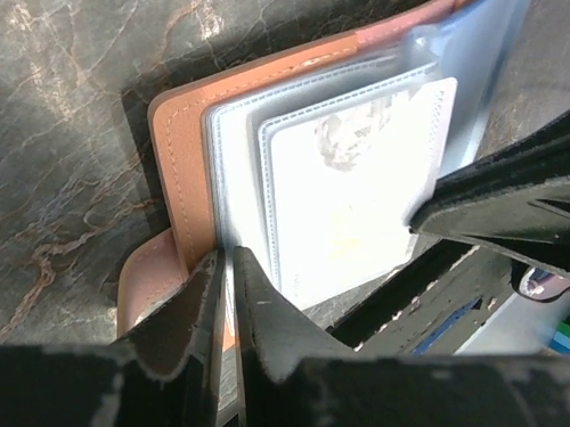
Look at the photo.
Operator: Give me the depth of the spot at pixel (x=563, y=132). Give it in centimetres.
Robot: 16.3
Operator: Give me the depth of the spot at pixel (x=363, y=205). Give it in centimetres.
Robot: 15.4
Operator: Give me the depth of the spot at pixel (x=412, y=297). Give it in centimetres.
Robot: 29.3
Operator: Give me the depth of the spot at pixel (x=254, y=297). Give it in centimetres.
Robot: 10.2
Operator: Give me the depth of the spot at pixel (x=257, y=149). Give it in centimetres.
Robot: 12.3
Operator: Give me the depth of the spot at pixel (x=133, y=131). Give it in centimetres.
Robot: 11.2
